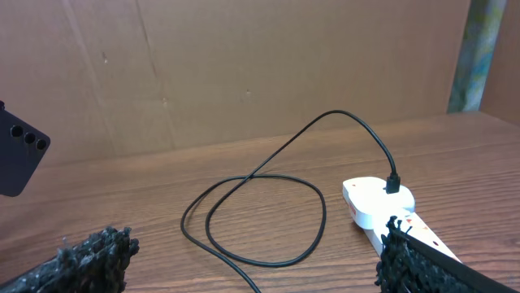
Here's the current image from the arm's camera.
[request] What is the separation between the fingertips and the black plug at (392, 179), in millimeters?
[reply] The black plug at (392, 179) is 254 millimetres away.
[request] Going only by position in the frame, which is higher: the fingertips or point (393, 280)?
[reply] In the frame, the fingertips appear higher than point (393, 280).
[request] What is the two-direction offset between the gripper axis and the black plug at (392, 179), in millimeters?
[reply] It's 152 millimetres to the right and 88 millimetres down.
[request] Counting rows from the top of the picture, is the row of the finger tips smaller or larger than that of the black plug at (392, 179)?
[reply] The row number is larger for the finger tips.
